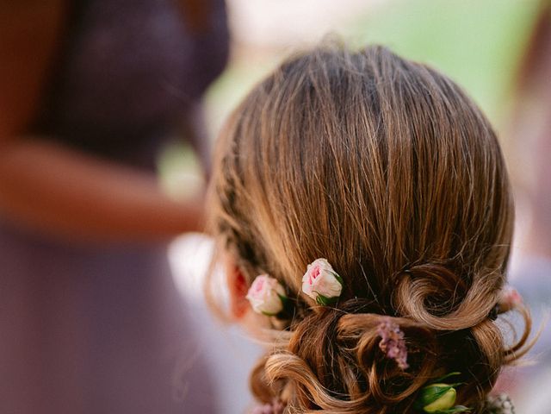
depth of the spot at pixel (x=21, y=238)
0.73 metres

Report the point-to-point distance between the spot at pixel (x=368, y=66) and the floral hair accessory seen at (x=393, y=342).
0.17 metres

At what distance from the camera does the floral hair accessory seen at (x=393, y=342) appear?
0.46 metres

